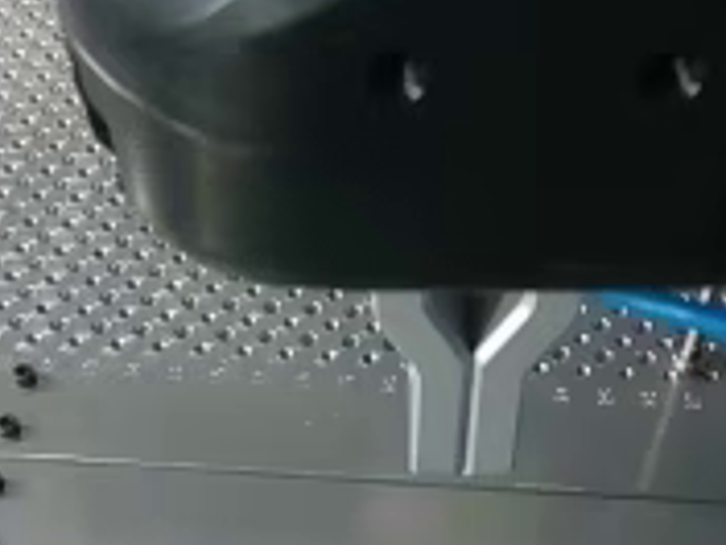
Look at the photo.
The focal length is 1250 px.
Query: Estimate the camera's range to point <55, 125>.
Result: approx. 70.7 centimetres
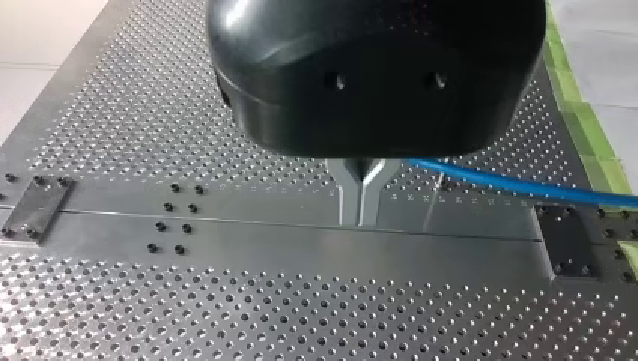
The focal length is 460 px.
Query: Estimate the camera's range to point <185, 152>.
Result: approx. 62.0 centimetres
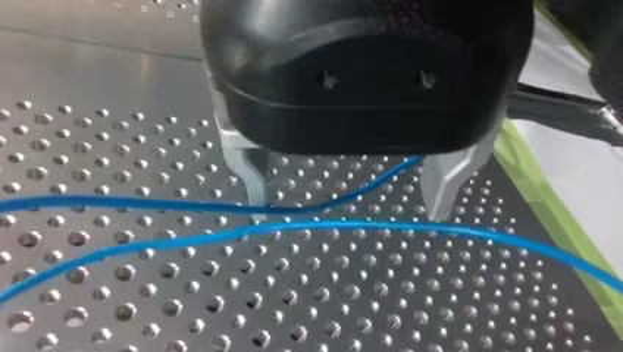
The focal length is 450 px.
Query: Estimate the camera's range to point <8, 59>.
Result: approx. 26.9 centimetres
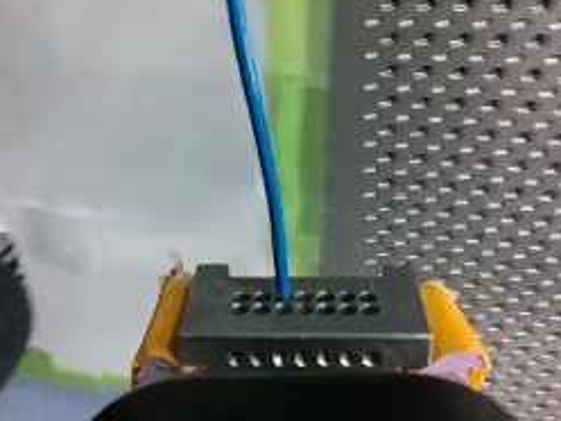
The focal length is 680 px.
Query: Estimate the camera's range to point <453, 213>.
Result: approx. 45.2 centimetres
